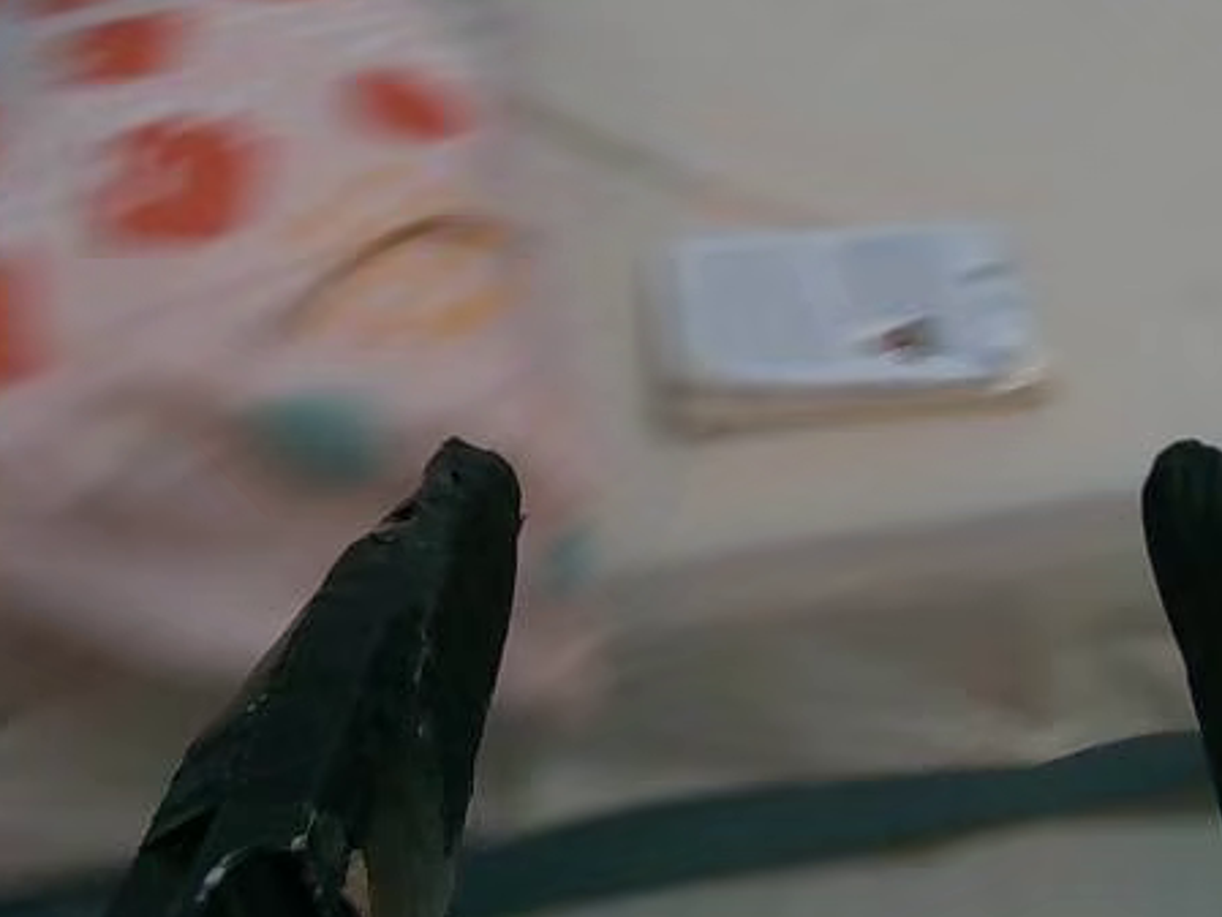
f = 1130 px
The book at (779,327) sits 23.2 in from the camera.
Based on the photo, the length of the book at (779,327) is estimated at 8.0 in.
